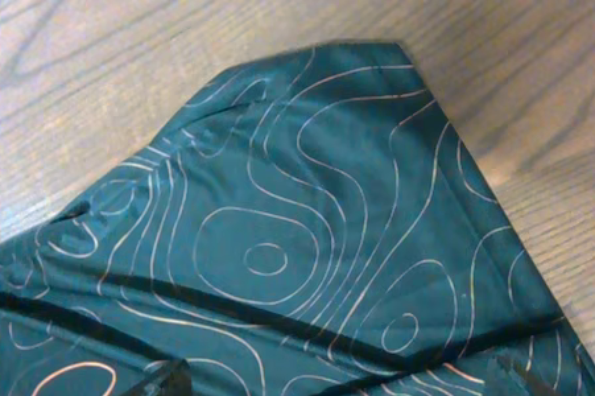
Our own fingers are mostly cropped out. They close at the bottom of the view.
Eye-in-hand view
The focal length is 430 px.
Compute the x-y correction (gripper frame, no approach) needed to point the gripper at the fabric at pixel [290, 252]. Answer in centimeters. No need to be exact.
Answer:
3 cm to the left, 5 cm down
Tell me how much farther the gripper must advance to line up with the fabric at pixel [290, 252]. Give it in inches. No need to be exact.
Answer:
7 in
